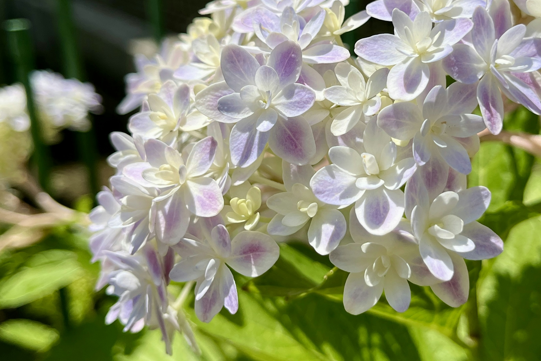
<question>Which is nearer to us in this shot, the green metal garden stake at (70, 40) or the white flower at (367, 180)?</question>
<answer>the white flower</answer>
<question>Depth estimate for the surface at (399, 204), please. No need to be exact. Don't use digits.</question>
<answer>twenty-five centimetres</answer>
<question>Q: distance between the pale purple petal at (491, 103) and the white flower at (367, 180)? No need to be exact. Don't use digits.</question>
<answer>four centimetres</answer>
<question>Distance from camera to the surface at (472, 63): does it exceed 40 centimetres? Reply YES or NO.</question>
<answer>NO</answer>
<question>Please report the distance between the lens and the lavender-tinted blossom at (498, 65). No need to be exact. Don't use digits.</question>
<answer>twenty-six centimetres</answer>
